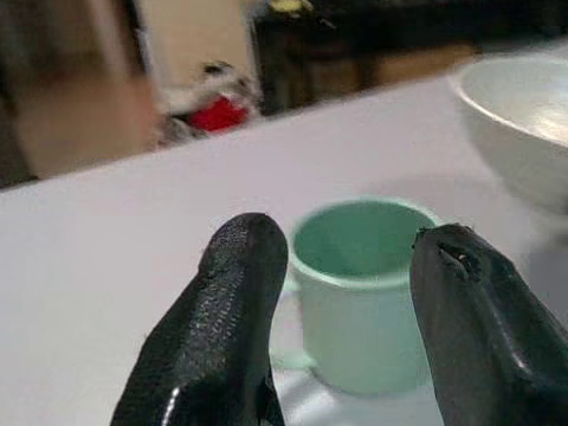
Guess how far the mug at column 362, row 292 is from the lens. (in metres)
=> 0.234
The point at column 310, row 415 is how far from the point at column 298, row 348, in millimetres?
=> 37
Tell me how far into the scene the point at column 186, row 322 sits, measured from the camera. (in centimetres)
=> 6.5
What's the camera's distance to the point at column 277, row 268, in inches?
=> 3.5
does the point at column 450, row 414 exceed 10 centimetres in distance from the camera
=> no
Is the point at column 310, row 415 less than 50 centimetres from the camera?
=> yes
